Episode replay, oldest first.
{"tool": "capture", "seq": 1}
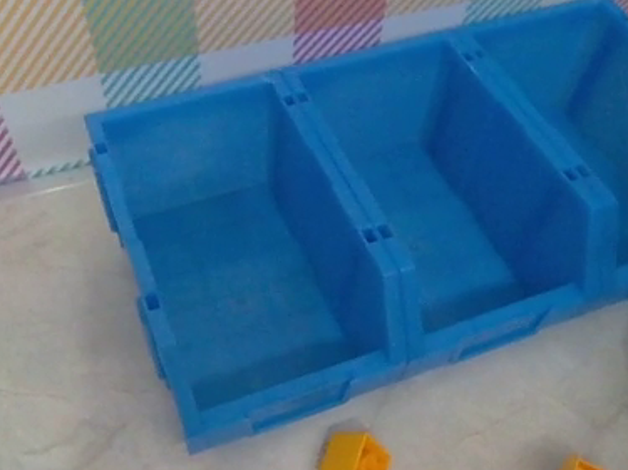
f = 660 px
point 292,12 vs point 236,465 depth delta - 148 millimeters
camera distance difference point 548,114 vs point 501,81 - 138 millimeters
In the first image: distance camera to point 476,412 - 474 millimeters
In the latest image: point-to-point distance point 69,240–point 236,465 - 241 millimeters
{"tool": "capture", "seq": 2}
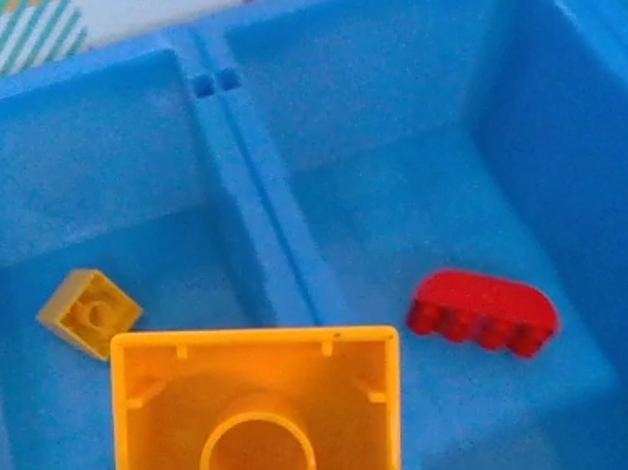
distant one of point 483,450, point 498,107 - Point 498,107
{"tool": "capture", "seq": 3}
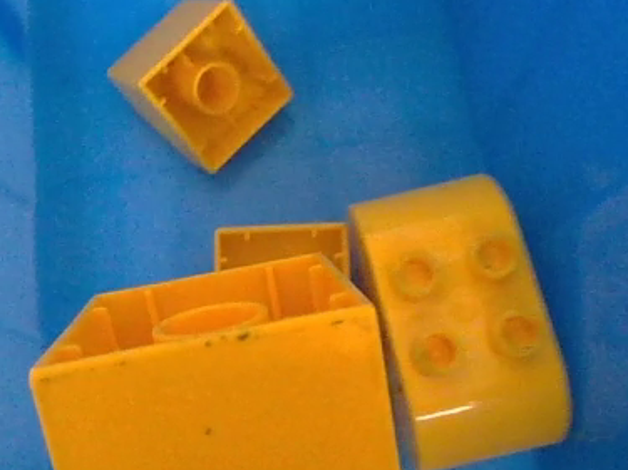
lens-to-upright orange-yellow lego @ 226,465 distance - 59 millimeters
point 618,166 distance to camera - 113 millimeters
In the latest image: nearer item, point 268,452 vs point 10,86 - Point 268,452
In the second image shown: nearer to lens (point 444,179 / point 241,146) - Point 241,146
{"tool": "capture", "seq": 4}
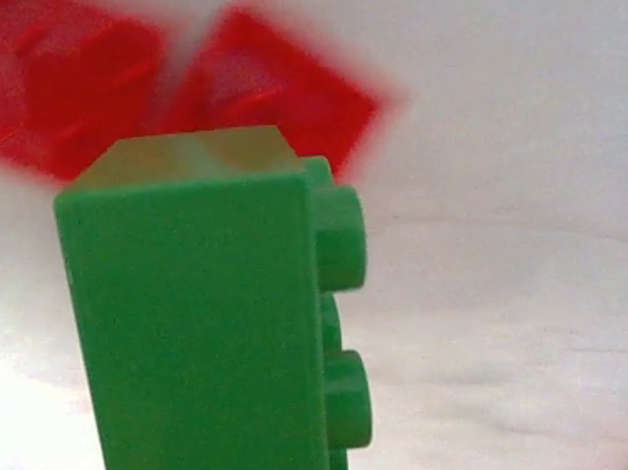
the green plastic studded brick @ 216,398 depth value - 58 millimeters
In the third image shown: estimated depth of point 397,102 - 189 millimeters
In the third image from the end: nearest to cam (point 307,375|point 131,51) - Point 307,375
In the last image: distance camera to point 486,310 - 154 millimeters
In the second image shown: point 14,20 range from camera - 333 millimeters
